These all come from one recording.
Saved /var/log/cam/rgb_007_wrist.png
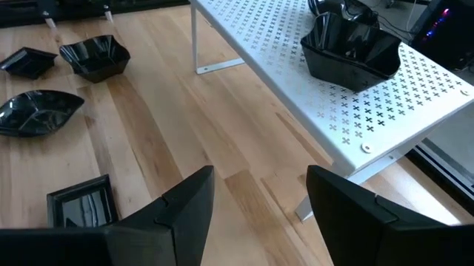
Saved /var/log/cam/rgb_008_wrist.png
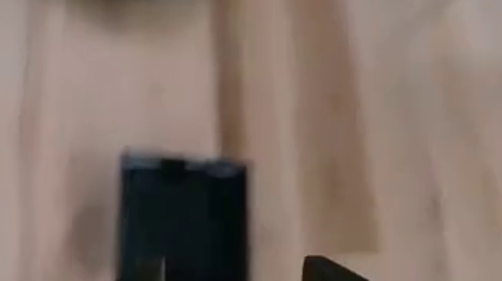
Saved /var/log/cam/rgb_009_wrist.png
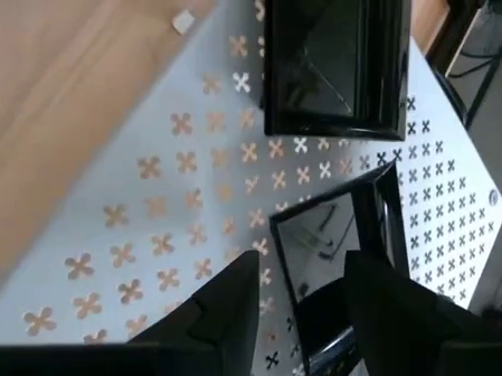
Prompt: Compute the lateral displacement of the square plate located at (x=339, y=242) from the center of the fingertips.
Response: Right 1.6 cm.

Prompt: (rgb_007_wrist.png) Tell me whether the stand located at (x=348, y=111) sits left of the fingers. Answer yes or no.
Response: No.

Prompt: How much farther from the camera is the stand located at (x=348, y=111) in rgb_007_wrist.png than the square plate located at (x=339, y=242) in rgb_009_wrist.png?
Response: 7.7 cm.

